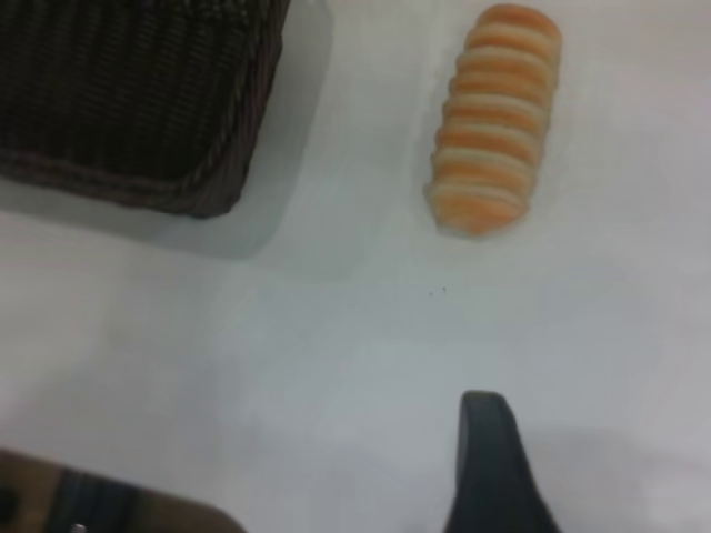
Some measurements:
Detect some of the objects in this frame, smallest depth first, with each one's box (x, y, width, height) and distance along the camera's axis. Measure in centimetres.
bread loaf: [428, 4, 134, 231], 39.2 cm
dark brown wicker basket: [0, 0, 289, 217], 45.1 cm

